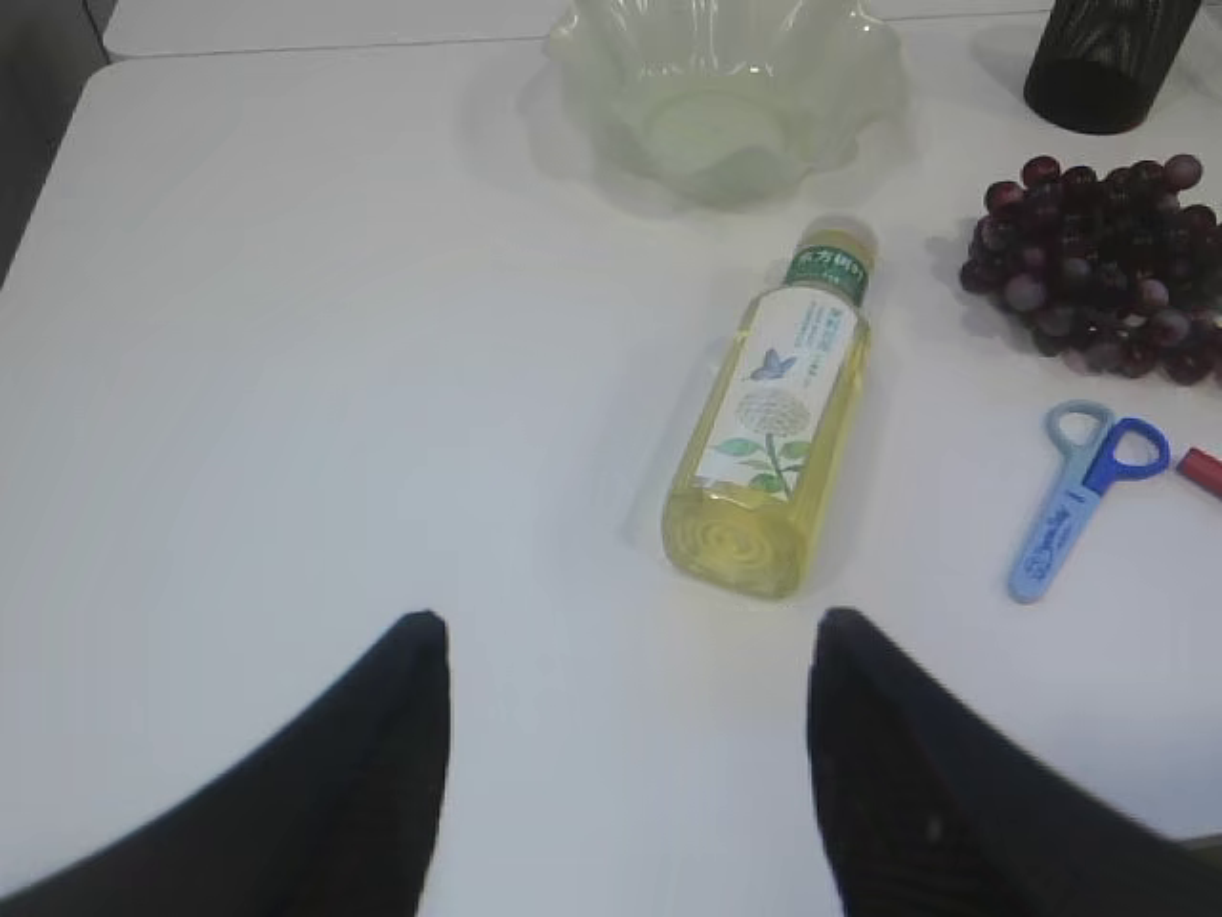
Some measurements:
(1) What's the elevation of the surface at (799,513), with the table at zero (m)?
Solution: about 0.056 m
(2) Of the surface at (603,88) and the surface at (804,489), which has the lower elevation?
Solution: the surface at (603,88)
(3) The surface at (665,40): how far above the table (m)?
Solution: about 0.031 m
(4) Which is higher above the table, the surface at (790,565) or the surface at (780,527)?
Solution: the surface at (780,527)
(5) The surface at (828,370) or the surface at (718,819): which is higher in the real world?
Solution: the surface at (828,370)
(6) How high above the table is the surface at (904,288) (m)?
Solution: about 0.000 m
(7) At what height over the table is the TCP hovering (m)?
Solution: about 0.236 m
